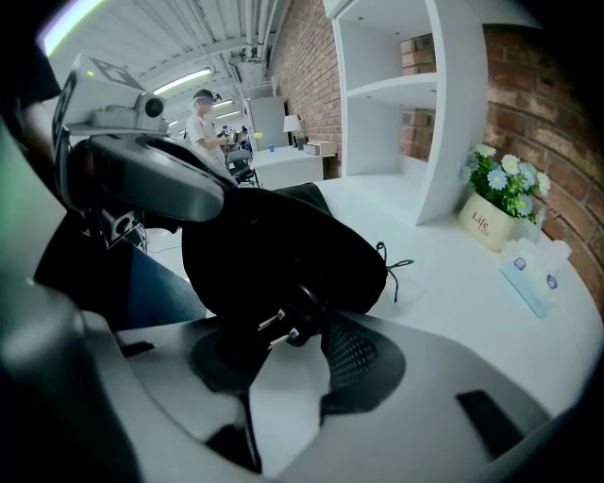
> What depth would a depth sensor at the camera report for the spot at pixel (411,172)? Answer in a sentence.
As far as I can tell, the spot at pixel (411,172) is 0.390 m from the camera.
> How much farther off is the spot at pixel (378,149) than the drawstring at (398,264)? Answer in a sentence.
From the camera, the spot at pixel (378,149) is more distant than the drawstring at (398,264) by 0.207 m.
> what is distance of the spot at pixel (316,191) to the camera
Answer in a sentence.
In this image, the depth of the spot at pixel (316,191) is roughly 0.341 m.
> Is the spot at pixel (377,126) or the spot at pixel (427,230) the nearer one? Answer in a sentence.
In this photo, of the spot at pixel (377,126) and the spot at pixel (427,230), the one closer to the camera is the spot at pixel (427,230).
